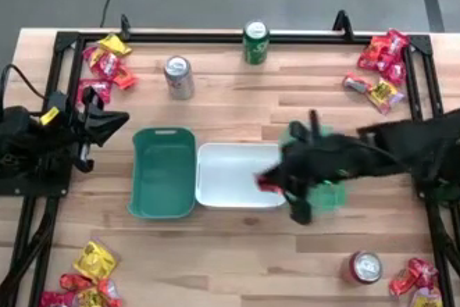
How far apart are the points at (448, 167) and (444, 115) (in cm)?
26.7
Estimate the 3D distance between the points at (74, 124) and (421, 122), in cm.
60.4
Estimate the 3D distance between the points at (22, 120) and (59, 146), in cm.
8.9
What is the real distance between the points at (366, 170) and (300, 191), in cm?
11.8
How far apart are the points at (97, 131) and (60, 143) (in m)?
0.07
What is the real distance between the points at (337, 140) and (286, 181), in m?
0.14
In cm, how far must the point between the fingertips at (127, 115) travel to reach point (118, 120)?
1.7
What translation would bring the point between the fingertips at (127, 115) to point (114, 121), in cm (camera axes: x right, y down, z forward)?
-2.1, 1.0, -0.8
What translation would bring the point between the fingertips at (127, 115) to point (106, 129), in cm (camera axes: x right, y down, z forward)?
-4.0, 2.6, 0.2
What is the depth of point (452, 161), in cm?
88.5
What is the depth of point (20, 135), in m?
0.78
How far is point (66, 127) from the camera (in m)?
0.81
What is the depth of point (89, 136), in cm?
81.6
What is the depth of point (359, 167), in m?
0.68
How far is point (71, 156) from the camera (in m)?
0.77
